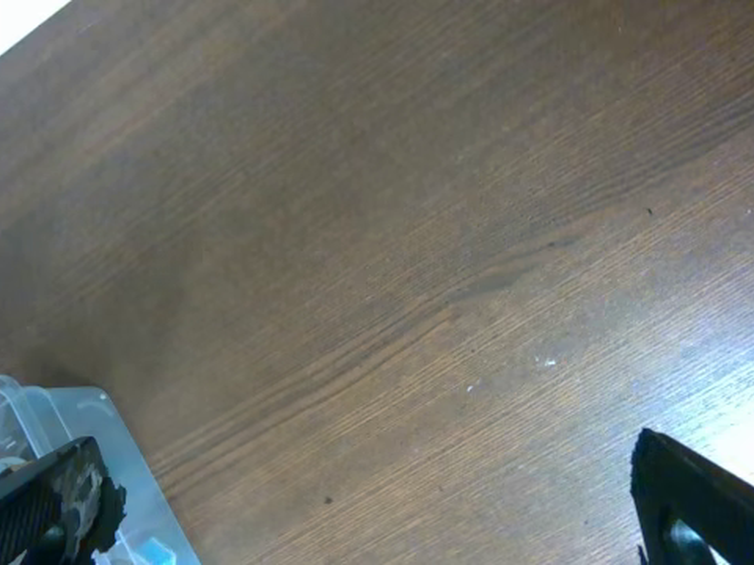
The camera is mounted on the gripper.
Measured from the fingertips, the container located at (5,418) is 33 cm away.
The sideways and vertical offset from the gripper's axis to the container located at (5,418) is 22 cm left and 15 cm down.
